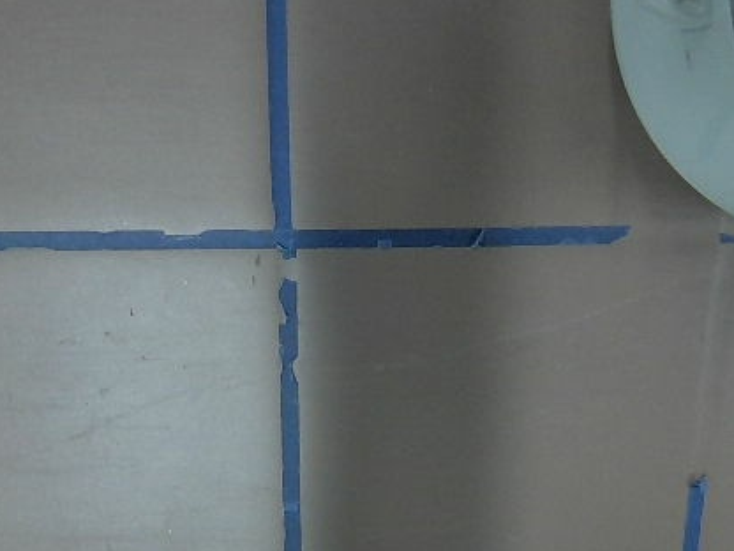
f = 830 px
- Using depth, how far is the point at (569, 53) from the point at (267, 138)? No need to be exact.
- 158 millimeters.
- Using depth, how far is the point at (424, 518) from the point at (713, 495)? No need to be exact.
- 176 millimeters.
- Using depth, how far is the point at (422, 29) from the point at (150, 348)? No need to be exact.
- 219 millimeters.
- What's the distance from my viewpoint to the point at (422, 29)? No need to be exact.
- 416 millimeters.
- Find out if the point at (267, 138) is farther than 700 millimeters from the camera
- No.
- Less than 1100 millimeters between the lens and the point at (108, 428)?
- Yes.
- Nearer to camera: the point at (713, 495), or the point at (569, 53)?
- The point at (569, 53).
